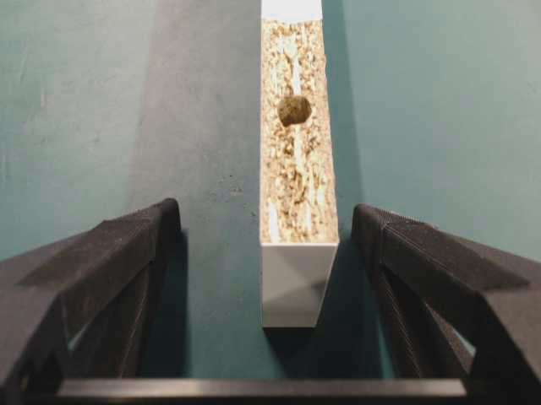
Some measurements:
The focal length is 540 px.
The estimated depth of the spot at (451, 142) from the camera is 19.6 cm.
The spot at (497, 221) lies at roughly 17.9 cm from the camera.
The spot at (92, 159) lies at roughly 18.5 cm from the camera.
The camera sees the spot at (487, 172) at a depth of 18.9 cm.
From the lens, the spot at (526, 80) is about 21.0 cm away.
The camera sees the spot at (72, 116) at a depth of 19.4 cm.
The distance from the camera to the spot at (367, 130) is 19.8 cm.
